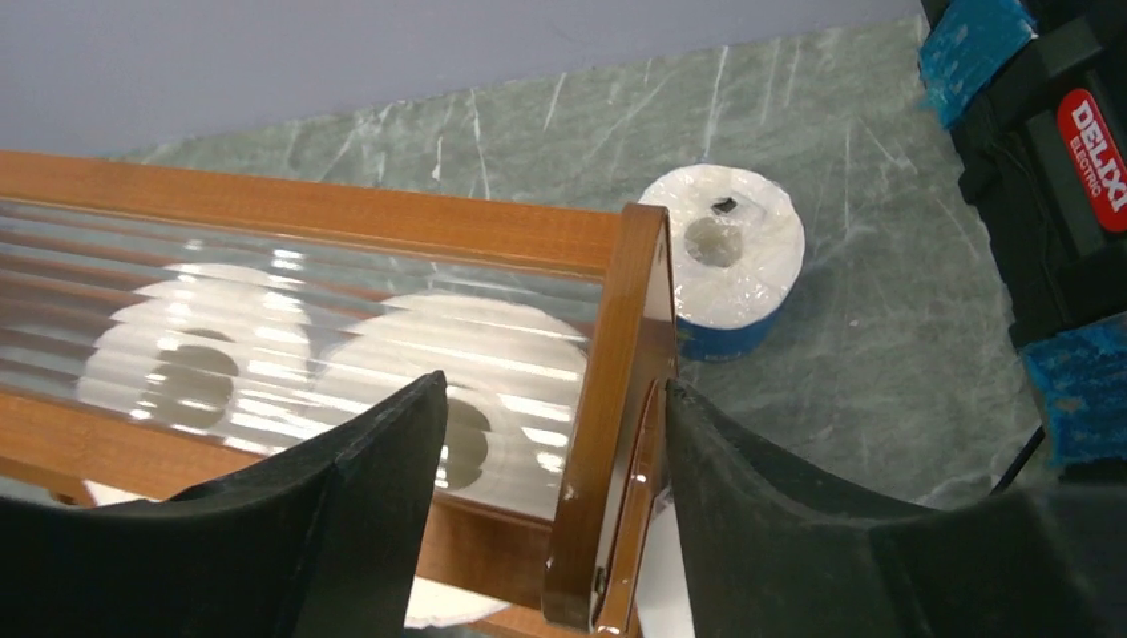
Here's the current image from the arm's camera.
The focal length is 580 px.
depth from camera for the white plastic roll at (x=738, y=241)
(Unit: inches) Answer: 13.8
